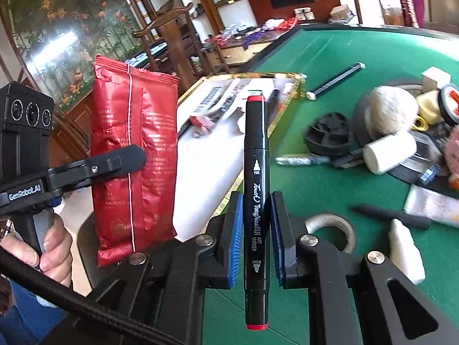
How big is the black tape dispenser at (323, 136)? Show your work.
True size ≈ 6.1 cm
Edges: (304, 140), (353, 131)
Size in the image = sqrt((353 - 304)^2 + (140 - 131)^2) = 50 px
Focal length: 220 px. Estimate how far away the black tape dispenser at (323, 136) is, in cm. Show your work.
Depth = focal length * true size / size in the image = 220 * 6.1 / 50 = 26.8 cm
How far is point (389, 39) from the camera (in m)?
0.447
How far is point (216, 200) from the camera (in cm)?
26.8
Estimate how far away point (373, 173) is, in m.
0.213
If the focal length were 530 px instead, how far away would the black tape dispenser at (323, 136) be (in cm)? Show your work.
Depth = focal length * true size / size in the image = 530 * 6.1 / 50 = 64.7 cm
